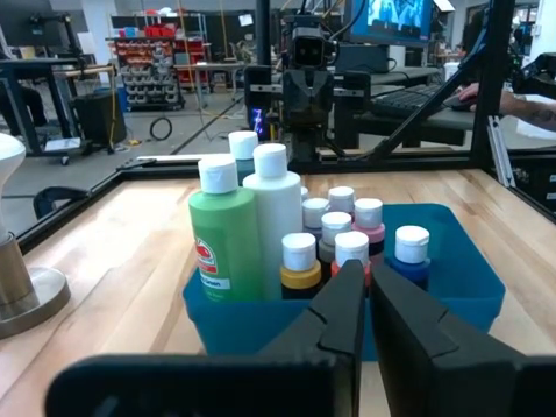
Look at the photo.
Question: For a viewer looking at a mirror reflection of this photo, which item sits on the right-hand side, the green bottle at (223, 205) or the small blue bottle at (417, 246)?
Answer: the green bottle

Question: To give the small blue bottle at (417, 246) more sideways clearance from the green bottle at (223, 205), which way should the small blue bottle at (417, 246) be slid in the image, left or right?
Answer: right

